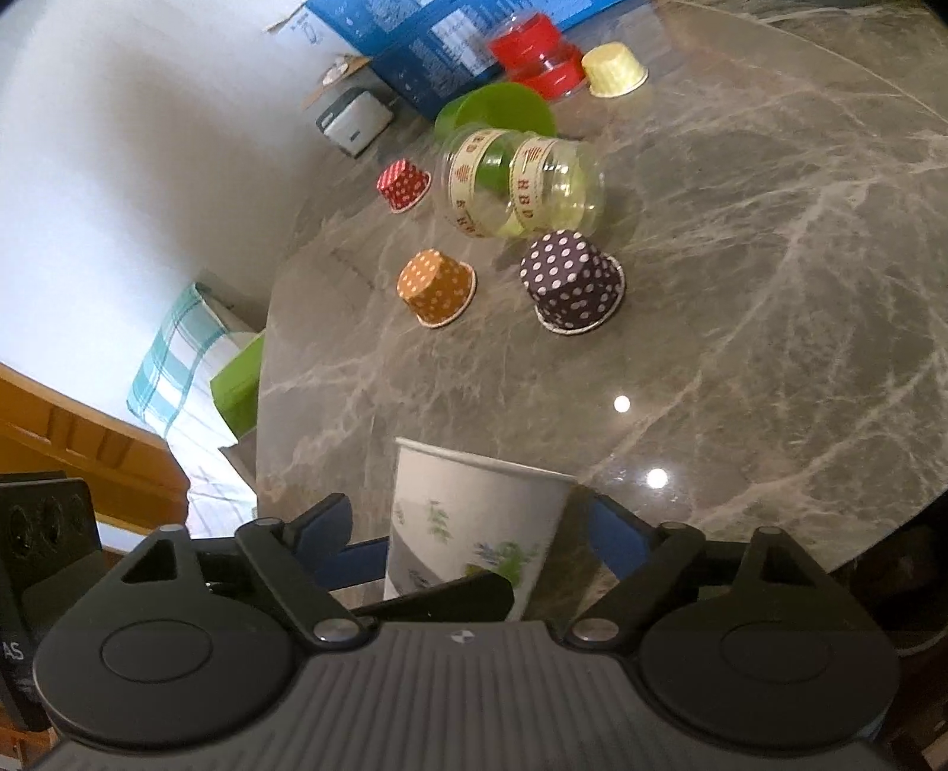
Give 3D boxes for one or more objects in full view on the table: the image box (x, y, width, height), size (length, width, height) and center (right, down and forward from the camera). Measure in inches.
red polka dot cupcake liner: [520, 230, 106, 105], [1.6, 1.6, 1.2], [2.0, -2.0, 8.2] in

